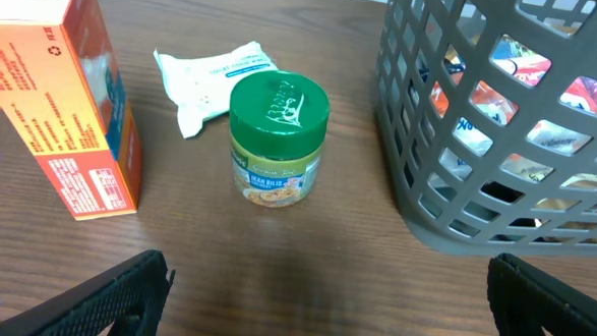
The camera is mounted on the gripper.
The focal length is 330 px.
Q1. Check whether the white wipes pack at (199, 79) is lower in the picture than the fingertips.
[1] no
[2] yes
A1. [1]

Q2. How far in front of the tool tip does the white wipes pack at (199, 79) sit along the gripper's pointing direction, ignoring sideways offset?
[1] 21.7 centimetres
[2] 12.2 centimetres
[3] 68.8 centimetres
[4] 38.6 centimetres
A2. [1]

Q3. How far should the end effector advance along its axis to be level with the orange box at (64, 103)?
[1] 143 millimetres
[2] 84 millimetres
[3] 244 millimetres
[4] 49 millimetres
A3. [2]

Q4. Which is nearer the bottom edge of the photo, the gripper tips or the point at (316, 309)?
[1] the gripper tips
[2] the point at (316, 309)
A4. [2]

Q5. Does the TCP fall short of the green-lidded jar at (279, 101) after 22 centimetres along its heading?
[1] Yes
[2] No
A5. [2]

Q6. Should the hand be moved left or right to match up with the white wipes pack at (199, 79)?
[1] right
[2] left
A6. [2]

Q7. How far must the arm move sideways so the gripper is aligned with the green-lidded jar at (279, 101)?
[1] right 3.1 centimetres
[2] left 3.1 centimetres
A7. [2]

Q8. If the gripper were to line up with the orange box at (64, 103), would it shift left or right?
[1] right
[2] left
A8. [2]

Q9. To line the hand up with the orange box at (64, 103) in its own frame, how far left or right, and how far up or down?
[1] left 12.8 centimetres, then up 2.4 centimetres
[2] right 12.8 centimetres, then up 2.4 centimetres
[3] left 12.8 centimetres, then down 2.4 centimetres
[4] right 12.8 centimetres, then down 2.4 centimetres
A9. [1]

